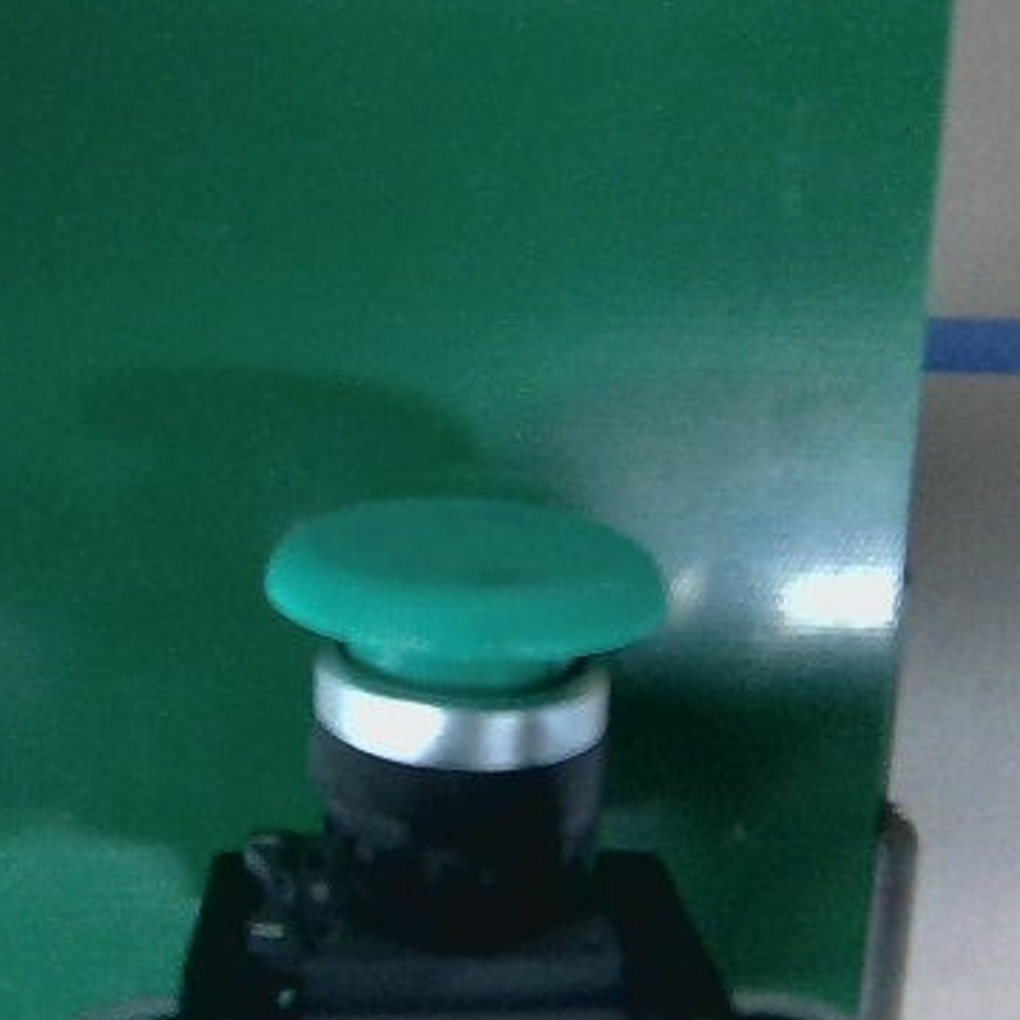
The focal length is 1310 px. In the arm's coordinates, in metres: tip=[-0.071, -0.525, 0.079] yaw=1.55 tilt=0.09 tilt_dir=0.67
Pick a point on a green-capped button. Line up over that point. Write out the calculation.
Green-capped button: pixel (467, 598)
Where the gripper would land: (447, 920)
Error right in the picture ≈ -0.001 m
Error up in the picture ≈ 0.045 m
Picture right, in the arm's axes = (cos(yaw), sin(yaw)) = (cos(1.55), sin(1.55)) = (0.021, 1.000)
Picture up, in the arm's axes = (-sin(yaw), cos(yaw)) = (-1.000, 0.021)
Move = error right * picture right + error up * picture up = -0.001 * (0.021, 1.000) + 0.045 * (-1.000, 0.021) = (-0.045, 0.000) m
Target = tip + move = (-0.071, -0.525) + (-0.045, 0.000) = (-0.116, -0.525) m
Length of the move = sqrt((-0.045)^2 + 0.000^2) = 0.045 m
Lined up already (within 0.02 m)? 0.045 >= 0.02, so no
